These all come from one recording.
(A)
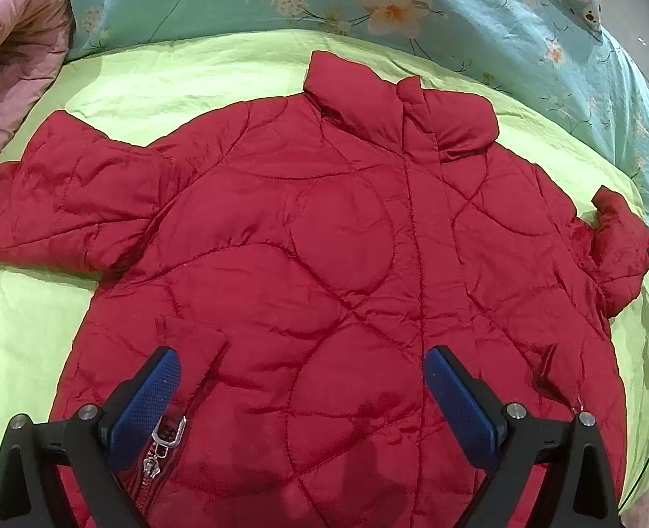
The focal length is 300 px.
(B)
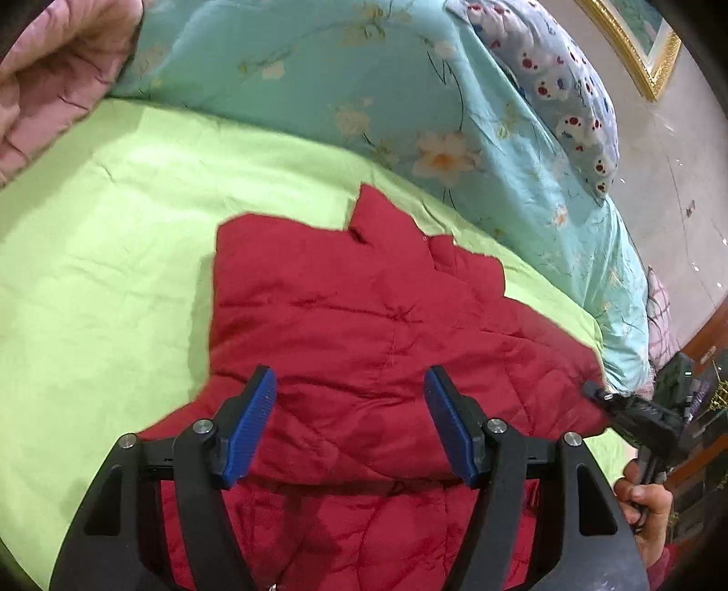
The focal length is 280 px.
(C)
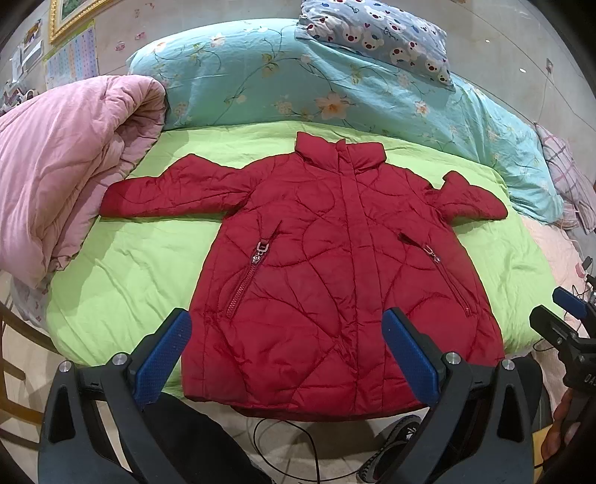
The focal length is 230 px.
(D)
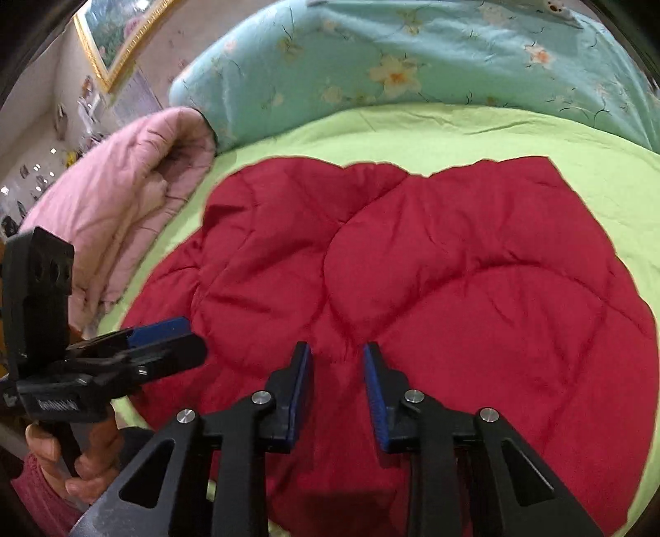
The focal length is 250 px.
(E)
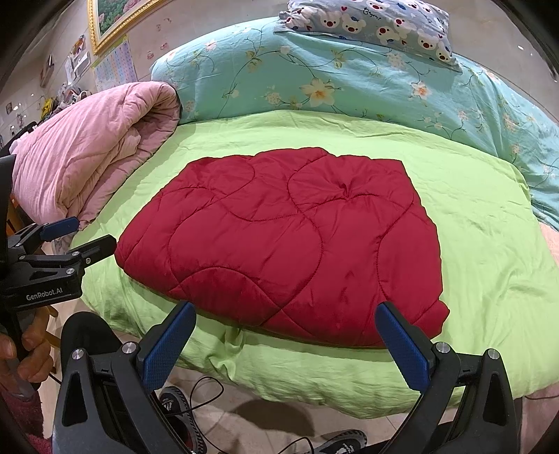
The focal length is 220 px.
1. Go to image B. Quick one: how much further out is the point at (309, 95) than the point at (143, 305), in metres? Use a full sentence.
The point at (309, 95) is more remote from the camera than the point at (143, 305) by 0.128 meters.
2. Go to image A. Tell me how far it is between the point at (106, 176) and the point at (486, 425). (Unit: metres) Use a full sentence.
The point at (486, 425) lies at a distance from the point at (106, 176) of about 0.248 meters.
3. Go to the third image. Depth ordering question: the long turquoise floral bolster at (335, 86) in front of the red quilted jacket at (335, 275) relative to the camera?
No.
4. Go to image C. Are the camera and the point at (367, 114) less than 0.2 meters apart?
No.
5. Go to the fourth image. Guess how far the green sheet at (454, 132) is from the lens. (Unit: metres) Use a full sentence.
The green sheet at (454, 132) lies at roughly 0.382 meters from the camera.
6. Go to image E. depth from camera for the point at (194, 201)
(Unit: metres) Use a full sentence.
In camera coordinates, the point at (194, 201) has a depth of 0.314 meters.
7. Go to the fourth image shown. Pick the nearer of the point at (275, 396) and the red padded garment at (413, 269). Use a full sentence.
Between the red padded garment at (413, 269) and the point at (275, 396), the nearer to the camera turns out to be the point at (275, 396).
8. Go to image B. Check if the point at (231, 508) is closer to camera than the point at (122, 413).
Yes.
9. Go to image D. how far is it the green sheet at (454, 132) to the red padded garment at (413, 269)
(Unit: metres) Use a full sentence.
As the crow flies, the green sheet at (454, 132) to the red padded garment at (413, 269) is 0.416 meters.
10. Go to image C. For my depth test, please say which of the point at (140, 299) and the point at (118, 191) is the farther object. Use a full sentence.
Of the point at (140, 299) and the point at (118, 191), the camera is farther from the point at (118, 191).
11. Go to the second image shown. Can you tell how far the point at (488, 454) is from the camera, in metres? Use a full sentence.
The estimated depth of the point at (488, 454) from the camera is 0.064 meters.
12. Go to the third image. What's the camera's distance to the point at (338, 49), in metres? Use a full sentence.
The photo places the point at (338, 49) at a depth of 0.494 meters.
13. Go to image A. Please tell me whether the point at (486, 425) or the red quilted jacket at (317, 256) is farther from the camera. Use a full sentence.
Comparing the point at (486, 425) with the red quilted jacket at (317, 256), the object at greater depth is the red quilted jacket at (317, 256).
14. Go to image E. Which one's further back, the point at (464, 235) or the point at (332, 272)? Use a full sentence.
Depth comparison of the point at (464, 235) and the point at (332, 272): the farther is the point at (464, 235).
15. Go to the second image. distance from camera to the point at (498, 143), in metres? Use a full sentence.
The z-distance from the camera to the point at (498, 143) is 0.351 meters.
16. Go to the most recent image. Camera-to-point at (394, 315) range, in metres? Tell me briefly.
The point at (394, 315) sits 0.095 meters from the camera.
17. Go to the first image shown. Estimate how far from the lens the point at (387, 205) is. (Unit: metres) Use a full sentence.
Seen from the camera, the point at (387, 205) lies at a depth of 0.244 meters.
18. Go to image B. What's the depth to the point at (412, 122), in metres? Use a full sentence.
The z-distance from the camera to the point at (412, 122) is 0.341 meters.
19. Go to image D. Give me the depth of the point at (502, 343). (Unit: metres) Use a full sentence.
The point at (502, 343) appears at a camera distance of 0.096 meters.
